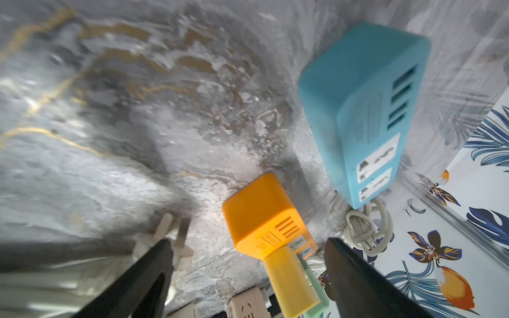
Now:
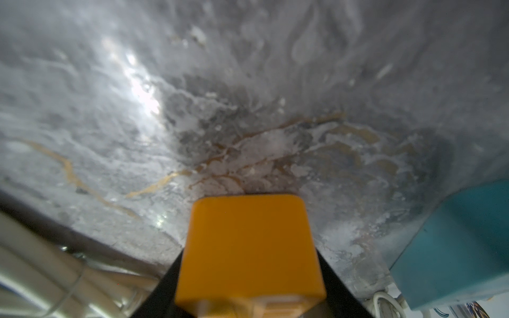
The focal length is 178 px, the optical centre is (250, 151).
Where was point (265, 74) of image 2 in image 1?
out of view
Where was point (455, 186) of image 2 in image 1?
[293, 68]
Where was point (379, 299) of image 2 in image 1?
[350, 218]
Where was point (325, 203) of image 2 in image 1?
[180, 130]
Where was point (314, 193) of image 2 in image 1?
[153, 120]
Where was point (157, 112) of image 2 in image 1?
out of view
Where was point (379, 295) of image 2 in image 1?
[349, 214]
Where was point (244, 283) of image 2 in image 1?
moved
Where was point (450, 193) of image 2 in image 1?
[296, 79]
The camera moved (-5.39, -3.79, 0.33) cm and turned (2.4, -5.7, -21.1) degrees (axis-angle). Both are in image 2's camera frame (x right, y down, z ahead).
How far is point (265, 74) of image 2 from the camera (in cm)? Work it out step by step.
In image 1: out of view, so can't triangulate
Depth ≈ 4.2 cm
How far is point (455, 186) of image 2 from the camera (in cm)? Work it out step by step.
In image 1: (293, 68)
Lens distortion: small, but non-square pixels can throw off triangulation
Depth ≈ 8.2 cm
